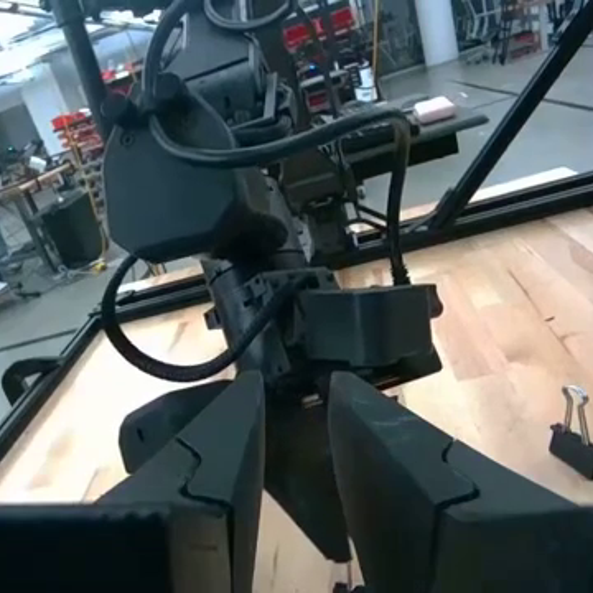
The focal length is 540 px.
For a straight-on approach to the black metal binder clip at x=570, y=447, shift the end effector 187 mm right and 139 mm down.
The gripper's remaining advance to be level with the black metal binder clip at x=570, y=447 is 179 mm.
